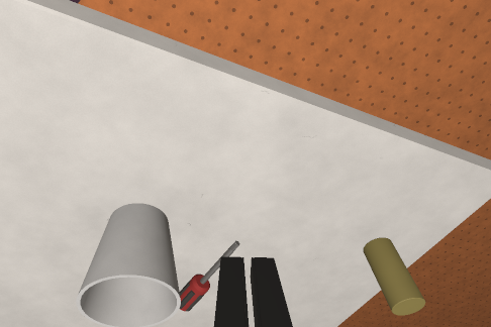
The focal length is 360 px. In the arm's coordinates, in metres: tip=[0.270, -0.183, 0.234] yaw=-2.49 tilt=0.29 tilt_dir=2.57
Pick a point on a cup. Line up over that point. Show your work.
Cup: at (131, 255)
Where the gripper would land: (215, 74)
Offset right in the image ≈ -0.069 m
Offset up in the image ≈ -0.117 m
Image right, in the arm's axes = (cos(yaw), sin(yaw)) = (cos(-2.49), sin(-2.49)) = (-0.795, -0.606)
Image up, in the arm's axes = (-sin(yaw), cos(yaw)) = (0.606, -0.795)
Move = offset right × image right + offset up × image up = -0.069 × (-0.795, -0.606) + (-0.117) × (0.606, -0.795) = (-0.016, 0.135) m
Target = tip + move = (0.270, -0.183) + (-0.016, 0.135) = (0.254, -0.048) m
Distance to move = √((-0.016)² + 0.135²) = 0.136 m
Lined up to begin with (within 0.02 m)? 0.136 ≥ 0.02, so no
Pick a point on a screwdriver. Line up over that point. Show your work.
Screwdriver: at (200, 284)
Where the gripper would land: (215, 74)
Offset right in the image ≈ -0.017 m
Offset up in the image ≈ -0.241 m
Image right, in the arm's axes = (cos(yaw), sin(yaw)) = (cos(-2.49), sin(-2.49)) = (-0.795, -0.606)
Image up, in the arm's axes = (-sin(yaw), cos(yaw)) = (0.606, -0.795)
Move = offset right × image right + offset up × image up = -0.017 × (-0.795, -0.606) + (-0.241) × (0.606, -0.795) = (-0.133, 0.202) m
Target = tip + move = (0.270, -0.183) + (-0.133, 0.202) = (0.137, 0.019) m
Distance to move = √((-0.133)² + 0.202²) = 0.242 m
Lined up to begin with (within 0.02 m)? 0.242 ≥ 0.02, so no
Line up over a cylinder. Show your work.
Cylinder: at (393, 277)
Where the gripper would land: (215, 74)
Offset right in the image ≈ 0.177 m
Offset up in the image ≈ -0.203 m
Image right, in the arm's axes = (cos(yaw), sin(yaw)) = (cos(-2.49), sin(-2.49)) = (-0.795, -0.606)
Image up, in the arm's axes = (-sin(yaw), cos(yaw)) = (0.606, -0.795)
Move = offset right × image right + offset up × image up = 0.177 × (-0.795, -0.606) + (-0.203) × (0.606, -0.795) = (-0.264, 0.054) m
Target = tip + move = (0.270, -0.183) + (-0.264, 0.054) = (0.006, -0.129) m
Distance to move = √((-0.264)² + 0.054²) = 0.269 m
Lined up to begin with (within 0.02 m)? 0.269 ≥ 0.02, so no
